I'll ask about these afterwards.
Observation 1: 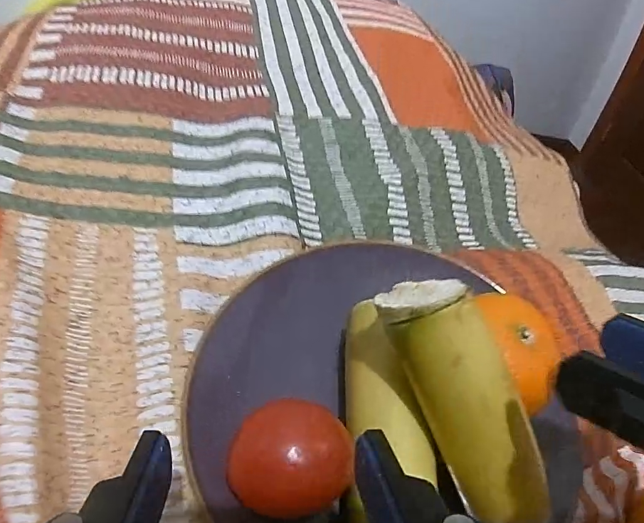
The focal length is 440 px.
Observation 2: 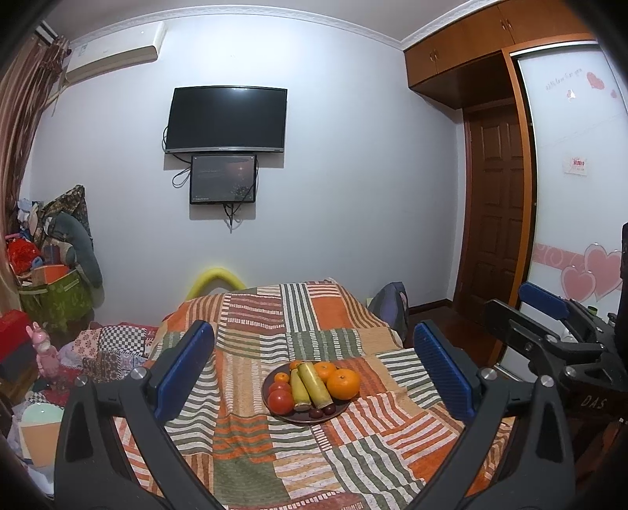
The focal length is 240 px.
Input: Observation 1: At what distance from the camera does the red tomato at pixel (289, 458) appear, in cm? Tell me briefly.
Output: 13.2 cm.
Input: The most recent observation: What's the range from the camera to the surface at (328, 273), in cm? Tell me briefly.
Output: Around 168.5 cm.
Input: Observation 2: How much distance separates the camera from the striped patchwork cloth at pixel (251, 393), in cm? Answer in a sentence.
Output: I'd say 43.5 cm.
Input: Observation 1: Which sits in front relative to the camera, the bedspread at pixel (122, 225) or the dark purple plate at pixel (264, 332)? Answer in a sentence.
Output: It looks like the dark purple plate is nearer.
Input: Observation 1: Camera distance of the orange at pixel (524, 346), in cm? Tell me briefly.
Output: Somewhere near 17.3 cm.
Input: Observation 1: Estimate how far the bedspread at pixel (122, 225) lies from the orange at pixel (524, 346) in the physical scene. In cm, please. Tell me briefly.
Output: Around 21.2 cm, point to point.
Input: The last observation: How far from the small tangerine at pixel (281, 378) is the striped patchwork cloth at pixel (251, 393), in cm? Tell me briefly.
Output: About 7.4 cm.
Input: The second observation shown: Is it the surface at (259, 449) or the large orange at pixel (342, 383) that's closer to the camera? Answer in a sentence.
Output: The surface at (259, 449) is closest.
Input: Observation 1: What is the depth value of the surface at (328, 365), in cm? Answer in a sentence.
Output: I'd say 19.3 cm.
